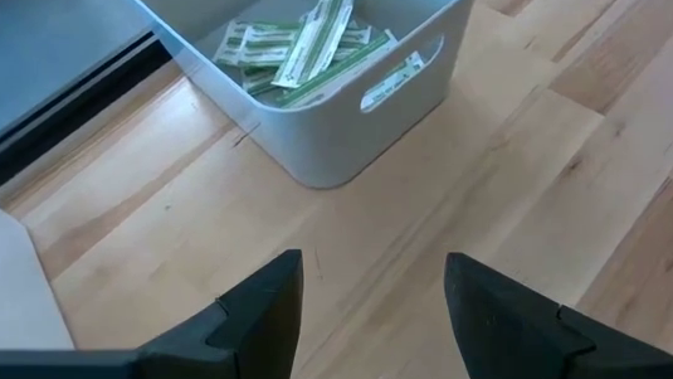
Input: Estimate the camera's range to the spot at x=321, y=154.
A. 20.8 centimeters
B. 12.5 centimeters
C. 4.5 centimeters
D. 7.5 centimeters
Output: A
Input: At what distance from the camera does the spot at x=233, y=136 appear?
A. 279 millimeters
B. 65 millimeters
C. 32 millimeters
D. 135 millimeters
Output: A
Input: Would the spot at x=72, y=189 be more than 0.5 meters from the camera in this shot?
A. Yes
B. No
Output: B
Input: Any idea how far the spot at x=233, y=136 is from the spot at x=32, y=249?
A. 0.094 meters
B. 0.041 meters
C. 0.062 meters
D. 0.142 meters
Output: D
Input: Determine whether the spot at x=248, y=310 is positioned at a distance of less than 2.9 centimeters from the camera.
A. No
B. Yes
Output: A
